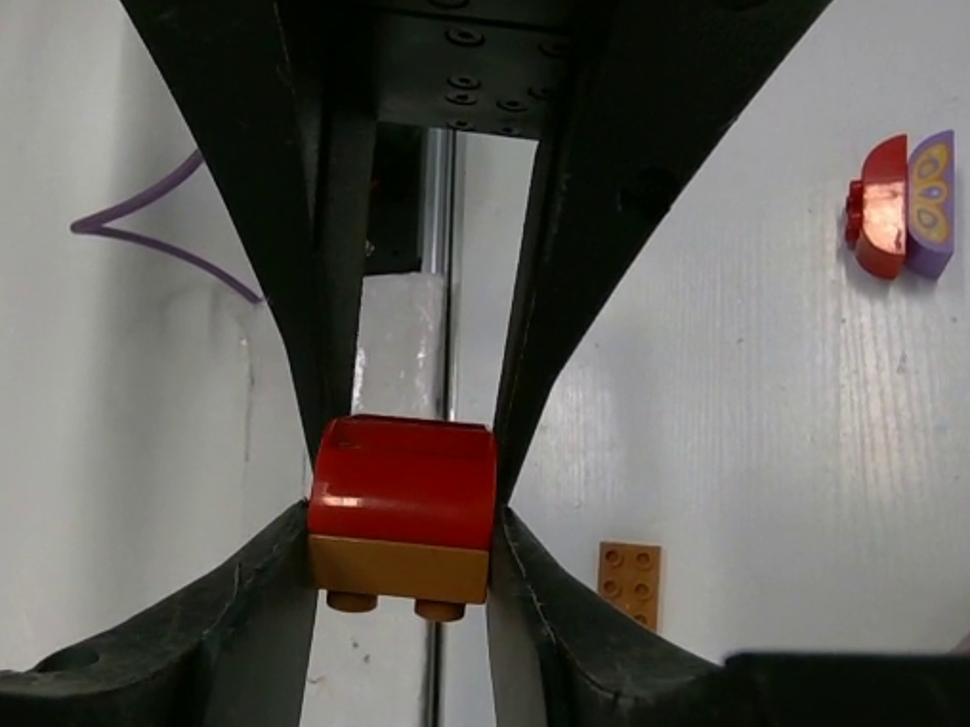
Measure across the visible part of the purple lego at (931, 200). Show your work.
Actual size ~ 6.7 cm
Opposite edges: (929, 277), (934, 136)
Apparent size = sqrt((934 - 929)**2 + (277 - 136)**2) = 141 px
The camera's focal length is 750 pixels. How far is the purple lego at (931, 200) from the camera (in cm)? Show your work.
Distance from the camera = focal length * actual size / apparent size = 750 * 6.7 / 141 = 35.6 cm
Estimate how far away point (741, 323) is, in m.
0.405
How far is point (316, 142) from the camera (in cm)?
10.8
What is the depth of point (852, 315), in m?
0.384
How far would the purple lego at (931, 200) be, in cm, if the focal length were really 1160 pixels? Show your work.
Distance from the camera = focal length * actual size / apparent size = 1160 * 6.7 / 141 = 55.1 cm
